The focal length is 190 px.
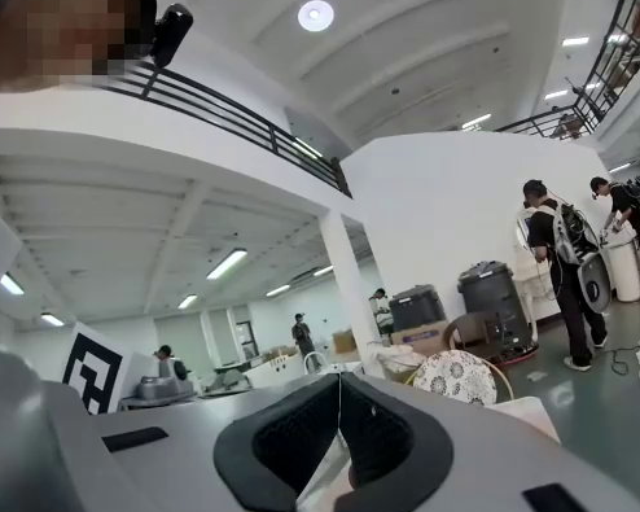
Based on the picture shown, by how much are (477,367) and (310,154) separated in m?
3.35

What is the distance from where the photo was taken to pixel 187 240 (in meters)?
2.44

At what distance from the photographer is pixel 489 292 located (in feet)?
4.84

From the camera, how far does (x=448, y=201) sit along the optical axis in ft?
7.81

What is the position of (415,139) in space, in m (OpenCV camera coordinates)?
(1.458, -1.888, 2.703)

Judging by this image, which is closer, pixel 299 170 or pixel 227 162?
pixel 227 162

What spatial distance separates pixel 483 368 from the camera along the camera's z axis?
60.8cm

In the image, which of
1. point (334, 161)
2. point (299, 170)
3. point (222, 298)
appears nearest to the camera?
point (299, 170)

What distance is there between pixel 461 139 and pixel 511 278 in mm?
2147

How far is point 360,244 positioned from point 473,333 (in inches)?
144.63

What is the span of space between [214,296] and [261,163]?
4393 millimetres

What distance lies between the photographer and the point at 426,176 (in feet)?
8.45

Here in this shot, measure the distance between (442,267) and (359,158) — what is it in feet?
7.49

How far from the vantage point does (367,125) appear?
213.54 inches

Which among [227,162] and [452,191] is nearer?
[227,162]

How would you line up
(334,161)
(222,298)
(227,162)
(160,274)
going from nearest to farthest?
(227,162), (160,274), (334,161), (222,298)

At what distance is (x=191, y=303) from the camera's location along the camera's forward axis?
4.71 metres

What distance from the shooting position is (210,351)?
15.484ft

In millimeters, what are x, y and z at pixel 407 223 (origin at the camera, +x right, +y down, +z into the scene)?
(1275, -498, 2717)

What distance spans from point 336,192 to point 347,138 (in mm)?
3365

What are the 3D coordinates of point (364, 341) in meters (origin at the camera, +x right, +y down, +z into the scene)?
(0.492, 0.948, 2.004)

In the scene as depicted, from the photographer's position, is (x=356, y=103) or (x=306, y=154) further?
(x=356, y=103)

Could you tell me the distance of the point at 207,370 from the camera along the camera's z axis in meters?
4.61
